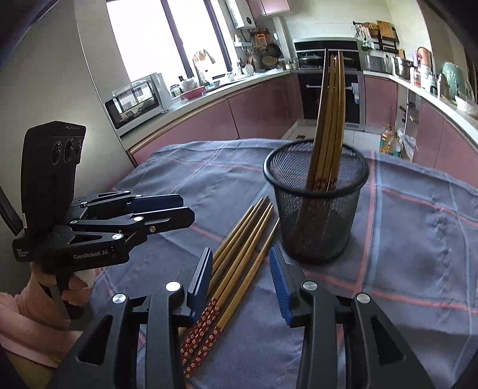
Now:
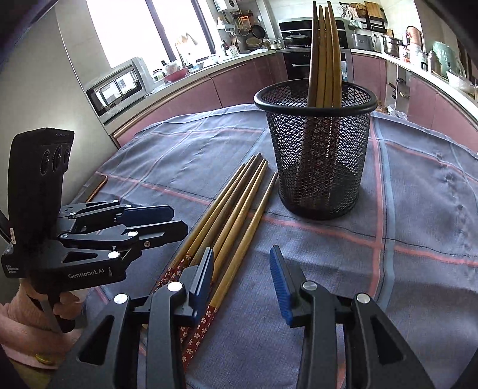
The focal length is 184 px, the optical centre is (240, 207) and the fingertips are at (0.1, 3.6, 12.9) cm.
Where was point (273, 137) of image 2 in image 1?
[276, 197]
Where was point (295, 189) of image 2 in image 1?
[293, 238]
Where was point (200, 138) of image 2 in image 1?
[215, 172]
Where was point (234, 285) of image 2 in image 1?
[238, 312]
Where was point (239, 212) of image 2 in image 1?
[246, 252]
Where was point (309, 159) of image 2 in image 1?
[306, 215]
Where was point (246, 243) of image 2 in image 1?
[249, 278]
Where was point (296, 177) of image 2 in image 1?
[294, 228]
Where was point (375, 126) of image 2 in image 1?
[376, 170]
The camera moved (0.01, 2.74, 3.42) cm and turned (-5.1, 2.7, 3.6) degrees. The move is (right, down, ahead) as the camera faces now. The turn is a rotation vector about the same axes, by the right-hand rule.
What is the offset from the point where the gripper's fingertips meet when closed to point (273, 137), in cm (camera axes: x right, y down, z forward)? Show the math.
In image 1: (276, 197)
Lens distortion: too large to triangulate
Depth ≈ 12.4 cm
Right of the camera ≈ 2.4 cm
Down from the camera ≈ -5.0 cm
Offset = (right, down, depth) - fingertips = (2.4, -5.0, 12.4) - (0.1, 3.6, 12.9) = (2.3, -8.6, -0.5) cm
Is that point where the fingertips would close? no
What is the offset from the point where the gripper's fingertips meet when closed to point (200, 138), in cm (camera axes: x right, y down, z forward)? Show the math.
In image 1: (215, 172)
Lens distortion: too large to triangulate
Depth ≈ 30.6 cm
Right of the camera ≈ -7.0 cm
Down from the camera ≈ -12.2 cm
Offset = (right, down, depth) - fingertips = (-7.0, -12.2, 30.6) - (0.1, 3.6, 12.9) = (-7.1, -15.8, 17.7) cm
Is that point where the fingertips would close? no
